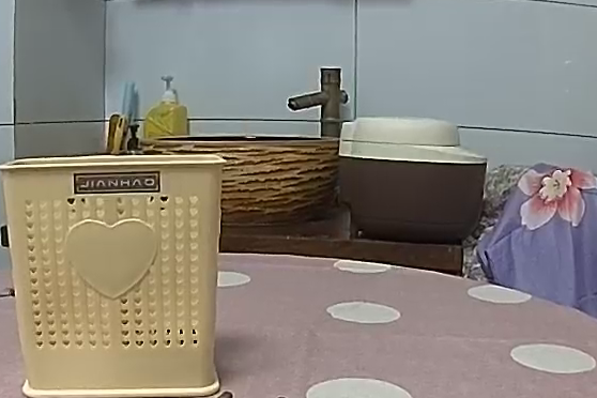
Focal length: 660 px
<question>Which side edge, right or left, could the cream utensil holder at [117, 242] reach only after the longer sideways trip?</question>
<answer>Right.</answer>
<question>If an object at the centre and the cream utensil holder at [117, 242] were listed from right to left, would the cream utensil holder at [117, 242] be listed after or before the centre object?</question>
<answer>After.</answer>
